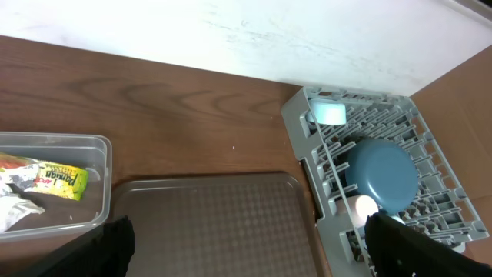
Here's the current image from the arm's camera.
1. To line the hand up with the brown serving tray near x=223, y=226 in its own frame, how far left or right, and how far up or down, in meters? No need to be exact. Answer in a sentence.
It's 0.05 meters left and 0.30 meters down in the gripper's frame.
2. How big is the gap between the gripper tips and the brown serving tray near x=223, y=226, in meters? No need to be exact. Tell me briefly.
My estimate: 0.42 meters.
